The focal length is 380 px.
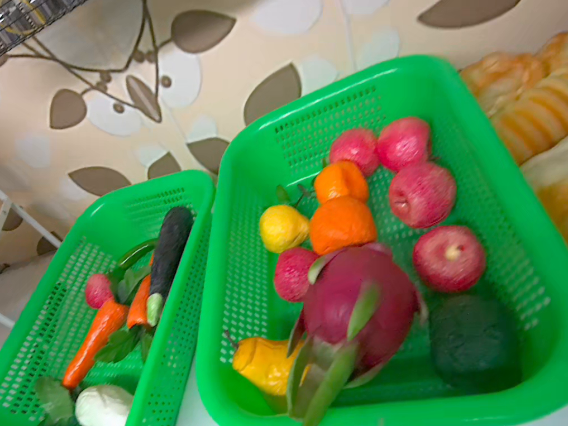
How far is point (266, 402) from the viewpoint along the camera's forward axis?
11.89 inches

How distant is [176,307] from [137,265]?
0.242 m

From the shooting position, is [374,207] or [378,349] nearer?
[378,349]

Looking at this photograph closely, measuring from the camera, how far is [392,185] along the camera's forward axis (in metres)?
0.406

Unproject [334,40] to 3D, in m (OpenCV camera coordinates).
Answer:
(0.058, -0.199, 0.501)

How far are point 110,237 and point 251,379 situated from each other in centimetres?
37.3

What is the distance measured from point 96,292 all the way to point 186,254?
7.74 inches

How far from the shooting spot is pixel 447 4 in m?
0.483

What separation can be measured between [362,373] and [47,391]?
406 mm

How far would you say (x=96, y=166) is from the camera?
0.613 m

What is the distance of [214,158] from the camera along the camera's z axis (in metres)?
0.613

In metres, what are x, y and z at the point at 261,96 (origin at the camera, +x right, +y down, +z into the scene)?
(-0.035, -0.152, 0.545)

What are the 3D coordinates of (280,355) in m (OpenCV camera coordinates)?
(-0.004, 0.112, 0.308)

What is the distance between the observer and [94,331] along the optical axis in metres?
0.460

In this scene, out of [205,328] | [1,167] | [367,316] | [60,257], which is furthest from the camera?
[1,167]

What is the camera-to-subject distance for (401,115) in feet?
1.574

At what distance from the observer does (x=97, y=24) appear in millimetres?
468

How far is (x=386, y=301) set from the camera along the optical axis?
28.5 cm

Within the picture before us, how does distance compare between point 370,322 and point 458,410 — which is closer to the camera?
point 458,410

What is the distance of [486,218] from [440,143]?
117mm

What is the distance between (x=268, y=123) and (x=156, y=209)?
20.1cm

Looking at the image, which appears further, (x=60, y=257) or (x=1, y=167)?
(x=1, y=167)

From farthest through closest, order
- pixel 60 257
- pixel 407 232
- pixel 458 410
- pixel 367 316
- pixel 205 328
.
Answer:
1. pixel 60 257
2. pixel 407 232
3. pixel 205 328
4. pixel 367 316
5. pixel 458 410
